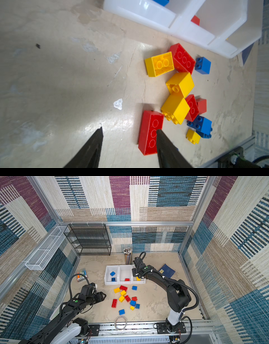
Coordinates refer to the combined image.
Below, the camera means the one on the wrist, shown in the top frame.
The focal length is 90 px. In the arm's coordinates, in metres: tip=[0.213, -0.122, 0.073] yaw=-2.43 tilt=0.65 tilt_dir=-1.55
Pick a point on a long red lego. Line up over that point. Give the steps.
Long red lego: at (147, 128)
Where the gripper would land: (112, 116)
Gap right in the image ≈ 0.055 m
Gap up in the image ≈ -0.022 m
Image right, in the arm's axes = (cos(yaw), sin(yaw)) = (cos(-2.43), sin(-2.43)) = (-0.757, -0.653)
Image up, in the arm's axes = (-sin(yaw), cos(yaw)) = (0.653, -0.757)
Move = gap right × image right + gap up × image up = 0.055 × (-0.757, -0.653) + (-0.022) × (0.653, -0.757) = (-0.056, -0.019) m
New position = tip + move = (0.213, -0.122) + (-0.056, -0.019) = (0.157, -0.141) m
Distance to move = √((-0.056)² + (-0.019)²) = 0.059 m
Lined up before moving (within 0.02 m)? 0.059 ≥ 0.02, so no
